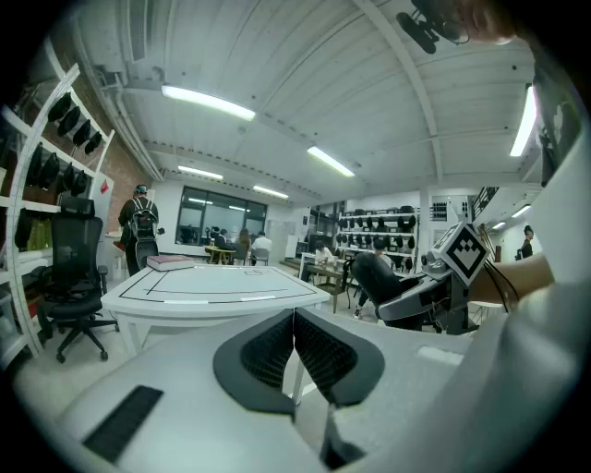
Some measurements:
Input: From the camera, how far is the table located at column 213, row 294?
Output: 0.43 m
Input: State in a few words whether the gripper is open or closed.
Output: Closed or nearly closed, tips together
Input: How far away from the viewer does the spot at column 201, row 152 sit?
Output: 2.82 m
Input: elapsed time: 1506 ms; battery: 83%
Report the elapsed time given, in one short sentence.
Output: The elapsed time is 1506 ms.
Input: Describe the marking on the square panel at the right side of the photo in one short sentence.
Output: It has a black-and-white blocky pattern like a fiducial marker.
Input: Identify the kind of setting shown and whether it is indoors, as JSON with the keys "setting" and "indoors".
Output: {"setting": "workshop or office space", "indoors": true}
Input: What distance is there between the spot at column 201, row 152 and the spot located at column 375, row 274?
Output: 4.20 m
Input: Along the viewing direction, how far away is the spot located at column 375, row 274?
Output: 0.19 m
